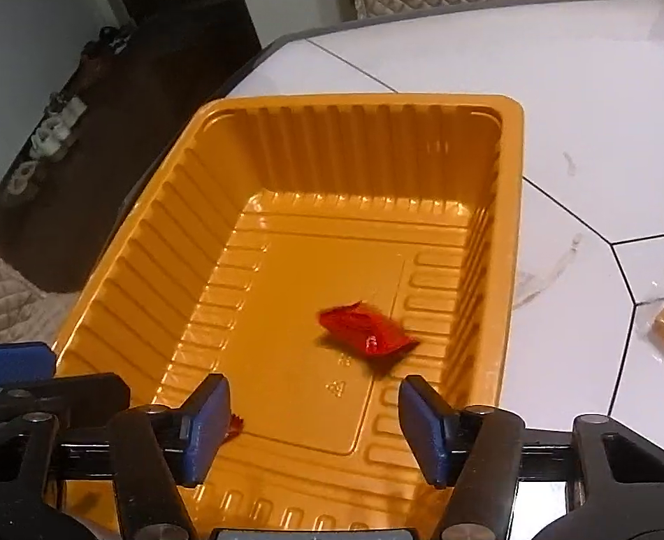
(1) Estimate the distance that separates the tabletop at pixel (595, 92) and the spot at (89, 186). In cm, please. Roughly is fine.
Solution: approx 184 cm
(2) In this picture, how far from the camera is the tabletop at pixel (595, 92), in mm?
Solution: 377 mm from the camera.
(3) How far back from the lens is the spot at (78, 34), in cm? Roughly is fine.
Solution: 239 cm, roughly.
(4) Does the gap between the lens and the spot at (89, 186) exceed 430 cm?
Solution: Nope.
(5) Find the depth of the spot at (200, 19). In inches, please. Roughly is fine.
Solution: Roughly 102 in from the viewpoint.
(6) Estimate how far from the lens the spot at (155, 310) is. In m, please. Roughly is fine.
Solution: About 0.30 m from the camera.
